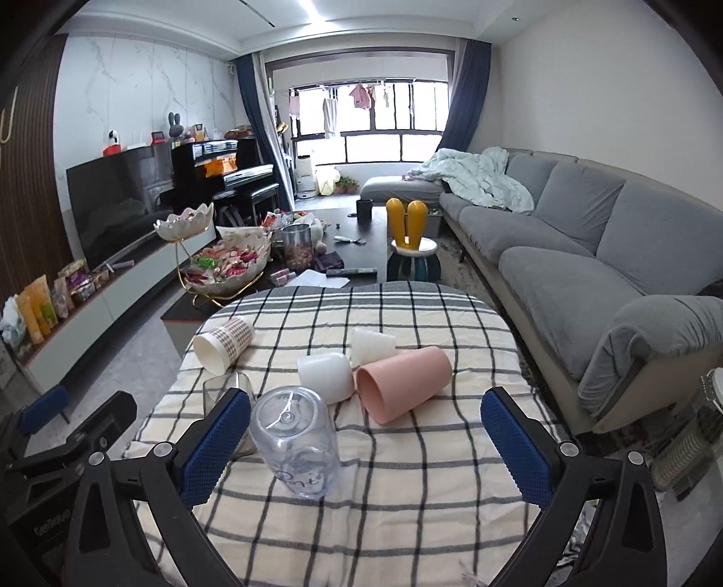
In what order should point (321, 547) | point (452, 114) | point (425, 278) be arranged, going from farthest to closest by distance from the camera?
point (452, 114) > point (425, 278) > point (321, 547)

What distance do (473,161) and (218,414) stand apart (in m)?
2.793

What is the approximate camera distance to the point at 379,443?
0.304m

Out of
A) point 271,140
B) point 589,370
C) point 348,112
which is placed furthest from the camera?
point 348,112

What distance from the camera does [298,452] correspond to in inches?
7.66

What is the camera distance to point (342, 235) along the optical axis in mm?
1238

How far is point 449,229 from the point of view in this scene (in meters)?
2.415

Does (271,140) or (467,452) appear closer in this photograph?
(467,452)

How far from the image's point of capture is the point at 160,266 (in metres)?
1.553

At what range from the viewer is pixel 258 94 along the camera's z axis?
2486 millimetres

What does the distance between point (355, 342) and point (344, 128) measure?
15.193 ft

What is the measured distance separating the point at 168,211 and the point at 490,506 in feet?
9.229

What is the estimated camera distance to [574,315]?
24.55 inches

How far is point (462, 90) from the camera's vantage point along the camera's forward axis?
2366 mm

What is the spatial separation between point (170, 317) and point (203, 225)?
1.007 ft

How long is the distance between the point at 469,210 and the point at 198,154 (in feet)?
7.629

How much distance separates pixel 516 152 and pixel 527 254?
6.125 ft

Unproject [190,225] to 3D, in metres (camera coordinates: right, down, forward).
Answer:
(-0.478, -0.234, 0.625)

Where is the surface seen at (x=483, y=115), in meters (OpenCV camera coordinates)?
(1.432, -2.371, 2.547)

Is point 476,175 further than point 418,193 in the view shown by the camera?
No

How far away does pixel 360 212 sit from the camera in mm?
1459

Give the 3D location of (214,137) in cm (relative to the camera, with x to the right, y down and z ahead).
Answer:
(-175.1, -201.8, 242.6)

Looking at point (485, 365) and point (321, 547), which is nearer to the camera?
point (321, 547)
